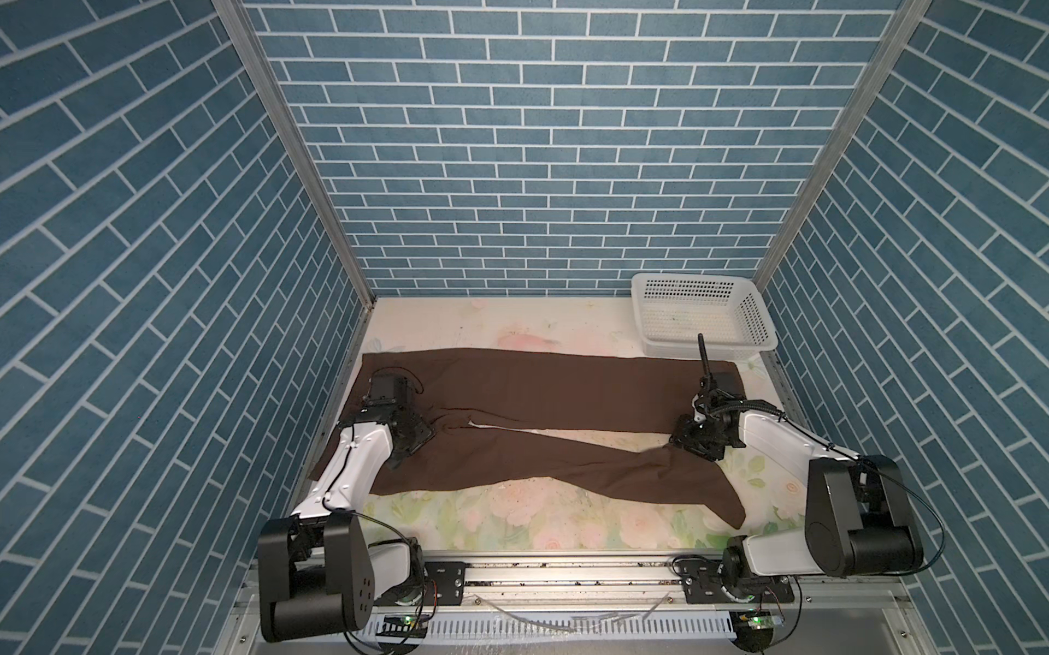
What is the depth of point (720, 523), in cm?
83.1
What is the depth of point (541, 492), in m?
0.865
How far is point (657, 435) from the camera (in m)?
0.941
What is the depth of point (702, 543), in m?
0.803
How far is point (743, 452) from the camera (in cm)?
93.3
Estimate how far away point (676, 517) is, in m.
0.835
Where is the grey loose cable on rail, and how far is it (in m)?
(669, 595), 0.743 m
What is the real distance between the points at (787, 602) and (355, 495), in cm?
77.2
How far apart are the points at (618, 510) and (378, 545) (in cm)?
46.4
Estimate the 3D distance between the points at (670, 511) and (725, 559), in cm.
16.0
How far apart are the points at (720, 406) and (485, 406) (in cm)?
55.4
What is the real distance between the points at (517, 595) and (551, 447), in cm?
30.0
